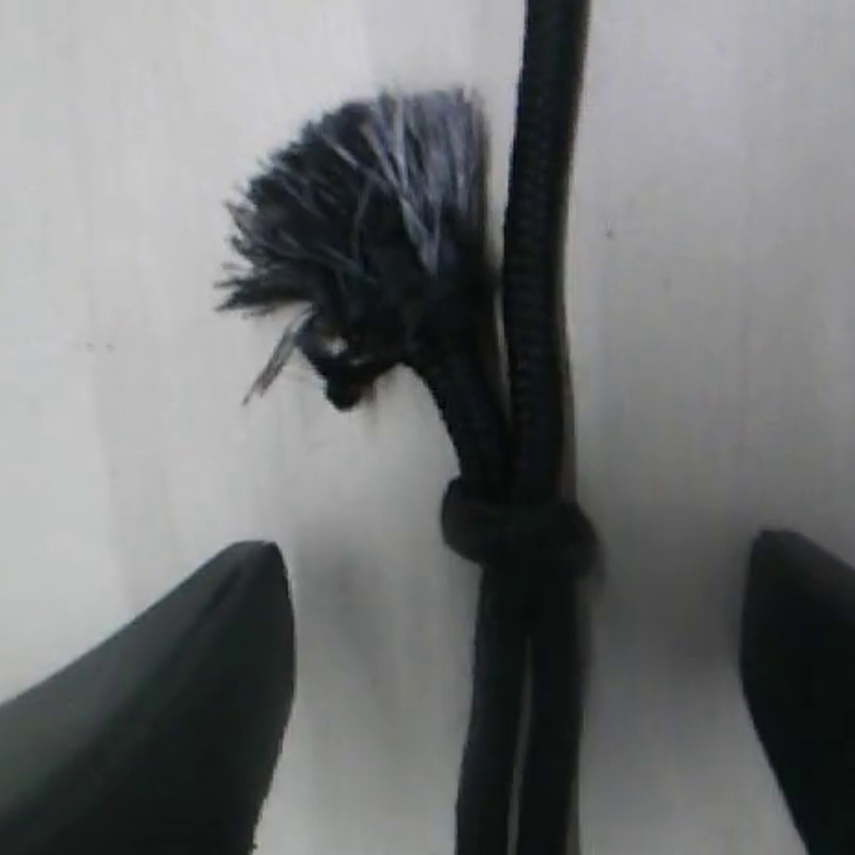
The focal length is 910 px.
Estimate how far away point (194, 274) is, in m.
0.135
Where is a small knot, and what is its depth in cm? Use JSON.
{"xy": [516, 527], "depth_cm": 12.1}
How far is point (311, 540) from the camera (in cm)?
14.0
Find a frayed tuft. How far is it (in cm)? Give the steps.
Position in the image: (362, 220)
Endpoints: (349, 104), (360, 395)
Span in the image = √((360 − 349)² + (395 − 104)²) = 291 px
Physical span ≈ 3.9 cm
Distance from the camera = focal length × physical span / span in the image = 910 × 3.9 / 291 = 12.2 cm
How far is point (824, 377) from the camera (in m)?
0.119
